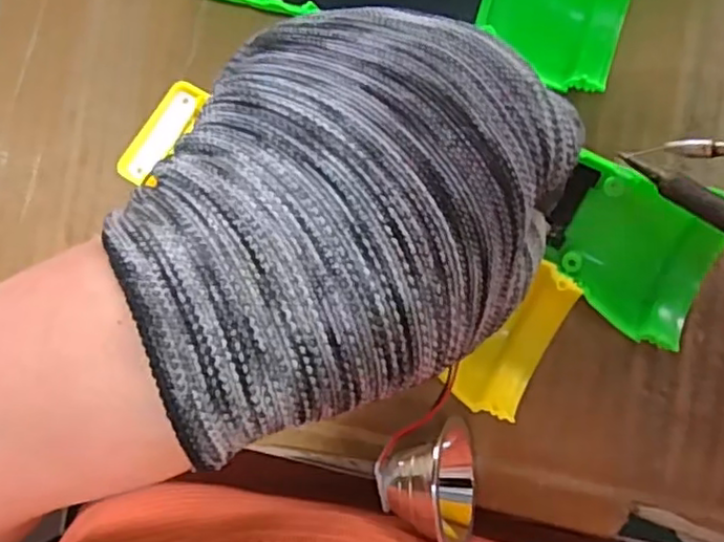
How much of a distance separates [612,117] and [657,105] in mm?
16

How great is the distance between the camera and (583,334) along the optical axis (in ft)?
0.792

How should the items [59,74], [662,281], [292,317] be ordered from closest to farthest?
[292,317], [662,281], [59,74]

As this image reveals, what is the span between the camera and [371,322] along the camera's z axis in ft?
0.442

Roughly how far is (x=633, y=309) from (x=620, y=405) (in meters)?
0.036

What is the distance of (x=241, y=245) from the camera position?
13.4 cm

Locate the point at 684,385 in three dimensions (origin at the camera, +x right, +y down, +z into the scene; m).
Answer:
(0.111, 0.039, 0.236)

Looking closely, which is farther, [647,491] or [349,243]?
[647,491]

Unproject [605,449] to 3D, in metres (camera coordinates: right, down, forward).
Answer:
(0.086, 0.062, 0.243)

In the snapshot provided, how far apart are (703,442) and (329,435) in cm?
13.2

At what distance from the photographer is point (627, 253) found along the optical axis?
0.760ft

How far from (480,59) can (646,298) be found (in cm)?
12.5

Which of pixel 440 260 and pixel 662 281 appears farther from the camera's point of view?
pixel 662 281

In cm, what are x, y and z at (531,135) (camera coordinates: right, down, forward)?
(3.6, -2.9, 14.2)

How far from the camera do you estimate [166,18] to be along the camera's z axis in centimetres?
26.5

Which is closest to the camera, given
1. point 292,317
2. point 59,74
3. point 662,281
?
point 292,317

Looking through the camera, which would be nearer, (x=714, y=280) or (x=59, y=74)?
(x=714, y=280)

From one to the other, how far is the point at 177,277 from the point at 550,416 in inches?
6.28

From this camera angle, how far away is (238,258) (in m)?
0.134

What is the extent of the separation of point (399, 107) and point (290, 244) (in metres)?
0.036

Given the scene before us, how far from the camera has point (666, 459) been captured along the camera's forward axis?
239 millimetres

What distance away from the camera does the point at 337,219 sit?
0.133 metres

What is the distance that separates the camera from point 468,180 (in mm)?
135
